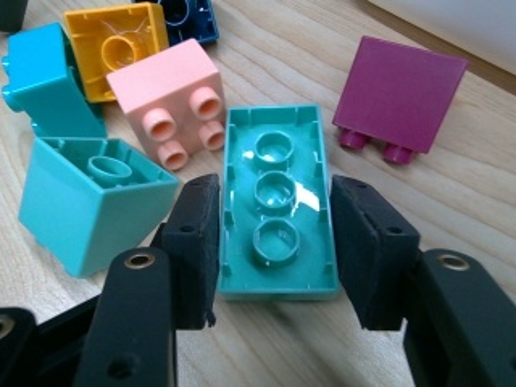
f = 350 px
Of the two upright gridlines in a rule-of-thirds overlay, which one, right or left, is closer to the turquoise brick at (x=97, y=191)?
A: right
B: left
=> B
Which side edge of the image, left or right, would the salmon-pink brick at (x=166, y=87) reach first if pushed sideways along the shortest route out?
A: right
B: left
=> B
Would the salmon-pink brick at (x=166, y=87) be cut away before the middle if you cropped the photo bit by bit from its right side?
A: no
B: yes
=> A
